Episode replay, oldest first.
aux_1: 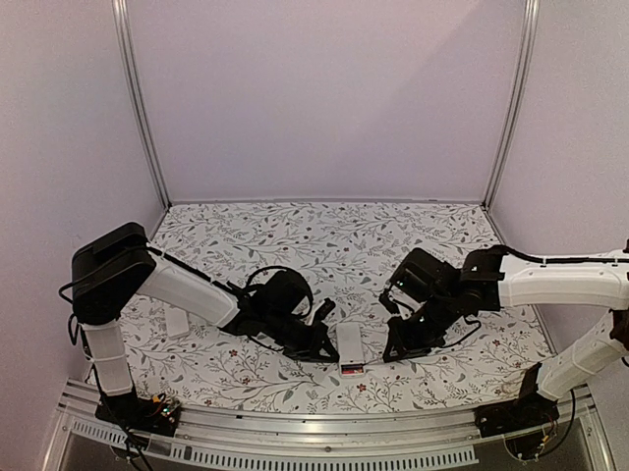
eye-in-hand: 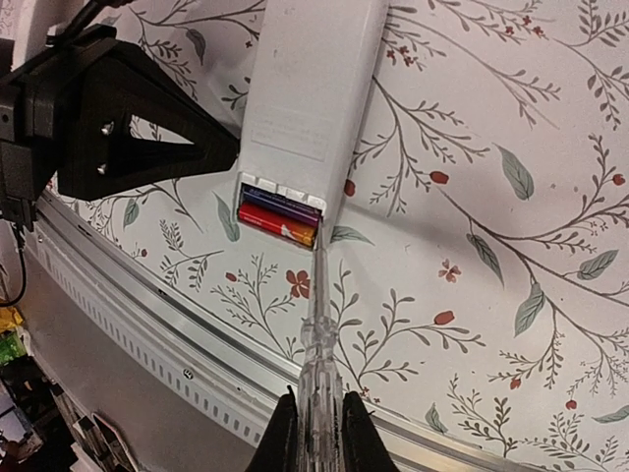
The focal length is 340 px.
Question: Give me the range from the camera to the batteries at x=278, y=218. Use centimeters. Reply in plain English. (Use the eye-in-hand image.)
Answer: The batteries at x=278, y=218 sits 16.1cm from the camera.

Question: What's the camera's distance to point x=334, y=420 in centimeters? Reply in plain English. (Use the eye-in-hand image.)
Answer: The camera sees point x=334, y=420 at a depth of 7.5cm.

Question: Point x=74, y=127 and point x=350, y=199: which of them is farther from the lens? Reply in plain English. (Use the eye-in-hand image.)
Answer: Between point x=74, y=127 and point x=350, y=199, the more distant from the lens is point x=350, y=199.

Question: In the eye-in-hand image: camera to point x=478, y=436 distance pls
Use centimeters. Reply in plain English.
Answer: The range from the camera to point x=478, y=436 is 16.9cm.

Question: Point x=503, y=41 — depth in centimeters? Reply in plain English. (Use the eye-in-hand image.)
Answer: The depth of point x=503, y=41 is 11.0cm.

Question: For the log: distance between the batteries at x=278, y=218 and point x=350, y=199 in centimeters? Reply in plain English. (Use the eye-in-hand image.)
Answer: Measured point to point, the batteries at x=278, y=218 and point x=350, y=199 are 3.6cm apart.

